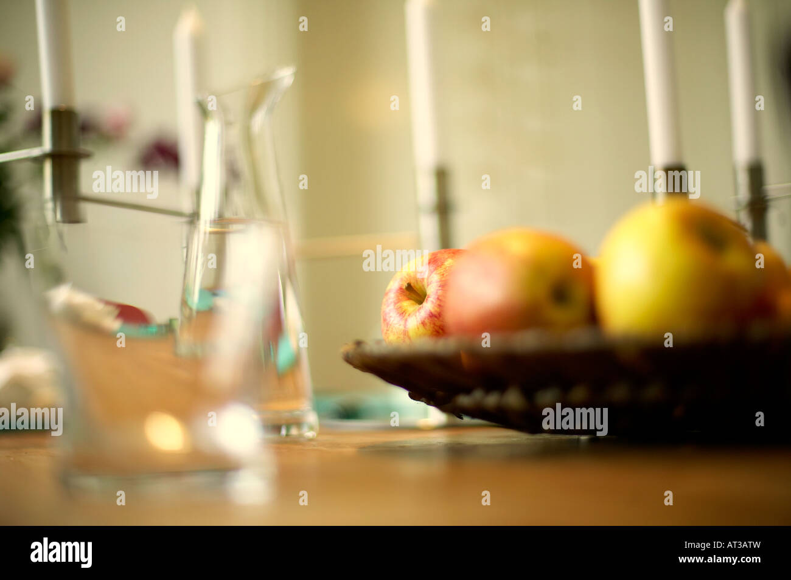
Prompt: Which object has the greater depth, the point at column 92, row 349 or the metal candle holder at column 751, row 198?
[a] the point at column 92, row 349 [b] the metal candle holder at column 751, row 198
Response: [b]

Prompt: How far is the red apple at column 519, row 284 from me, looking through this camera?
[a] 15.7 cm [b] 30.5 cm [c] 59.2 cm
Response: [c]

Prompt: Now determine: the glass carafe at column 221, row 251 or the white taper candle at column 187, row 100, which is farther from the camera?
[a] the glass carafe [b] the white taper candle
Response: [b]

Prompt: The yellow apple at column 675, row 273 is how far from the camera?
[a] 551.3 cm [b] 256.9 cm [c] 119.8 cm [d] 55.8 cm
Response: [d]

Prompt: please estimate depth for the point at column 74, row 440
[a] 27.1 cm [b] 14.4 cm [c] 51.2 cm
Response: [c]

